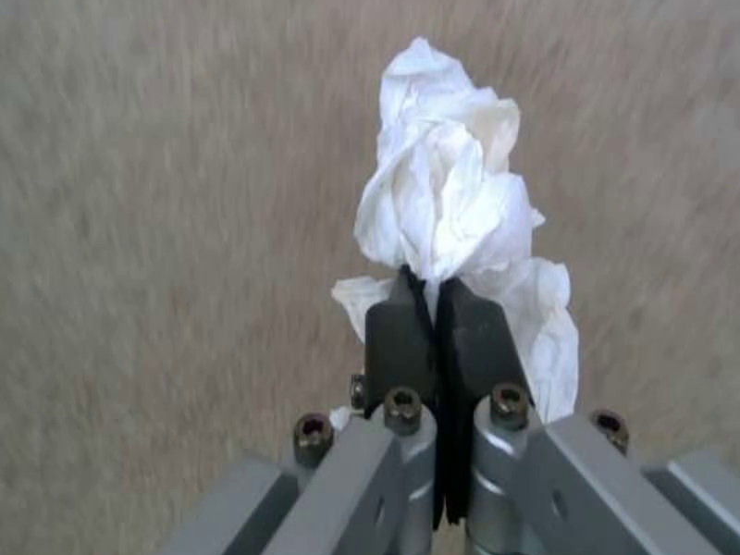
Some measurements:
The crumpled white tissue @ (445, 200) lies at roughly 5 inches from the camera.
The distance from the camera to point (670, 20) is 7 inches.
From where the picture was taken, point (160, 357) is about 7 inches away.
Point (458, 366) is at a depth of 4 inches.
From the lens, point (201, 138) is about 7 inches away.
The crumpled white tissue @ (445, 200) and point (670, 20) are 5 inches apart.
Measured from the camera, point (725, 185) is 7 inches away.
